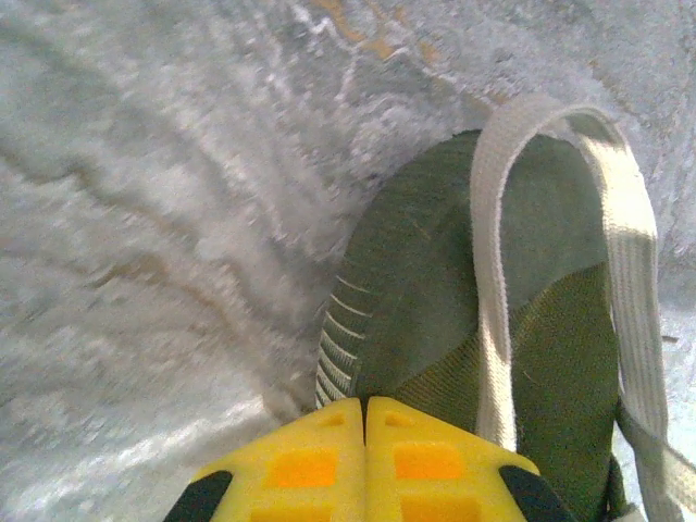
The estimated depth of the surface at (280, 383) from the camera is 4.5 inches.
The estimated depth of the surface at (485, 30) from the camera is 5.0 inches.
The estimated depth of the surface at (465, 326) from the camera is 4.0 inches.
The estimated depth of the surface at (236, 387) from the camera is 4.3 inches.
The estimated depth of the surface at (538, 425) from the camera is 4.6 inches.
